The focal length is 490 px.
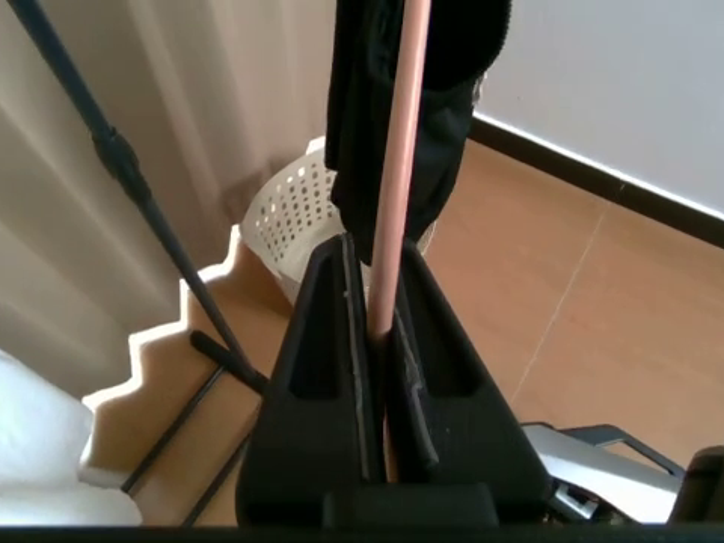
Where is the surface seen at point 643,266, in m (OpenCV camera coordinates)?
(0.783, -0.015, 1.436)

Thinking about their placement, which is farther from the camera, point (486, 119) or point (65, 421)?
point (486, 119)

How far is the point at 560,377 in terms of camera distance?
4.158 ft

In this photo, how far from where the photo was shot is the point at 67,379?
99.2 cm

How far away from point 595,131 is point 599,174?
14.6 centimetres

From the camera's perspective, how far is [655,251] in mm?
1462

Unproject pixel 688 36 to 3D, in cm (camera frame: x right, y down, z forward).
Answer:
(68.3, -49.3, 108.3)

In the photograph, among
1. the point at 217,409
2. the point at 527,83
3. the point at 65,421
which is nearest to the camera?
the point at 65,421

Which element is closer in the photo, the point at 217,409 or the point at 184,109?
the point at 184,109

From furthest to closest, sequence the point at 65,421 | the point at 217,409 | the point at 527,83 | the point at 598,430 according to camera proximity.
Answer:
the point at 527,83 → the point at 217,409 → the point at 598,430 → the point at 65,421

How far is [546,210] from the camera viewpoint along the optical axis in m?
1.555

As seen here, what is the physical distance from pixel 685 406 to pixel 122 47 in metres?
1.417

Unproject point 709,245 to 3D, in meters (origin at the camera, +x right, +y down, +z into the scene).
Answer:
(0.976, -0.075, 1.457)

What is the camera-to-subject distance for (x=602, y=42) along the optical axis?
1.199m

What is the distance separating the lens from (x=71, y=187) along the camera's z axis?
29.31 inches

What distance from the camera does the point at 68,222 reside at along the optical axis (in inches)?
31.64

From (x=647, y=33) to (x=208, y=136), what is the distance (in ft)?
3.256

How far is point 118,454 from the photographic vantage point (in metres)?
1.117

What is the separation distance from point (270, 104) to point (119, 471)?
3.089 feet

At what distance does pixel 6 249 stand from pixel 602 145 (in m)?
1.436

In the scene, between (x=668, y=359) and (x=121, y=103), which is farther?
(x=668, y=359)

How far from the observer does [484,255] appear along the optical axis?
1.463 m

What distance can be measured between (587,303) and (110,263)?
1188 mm
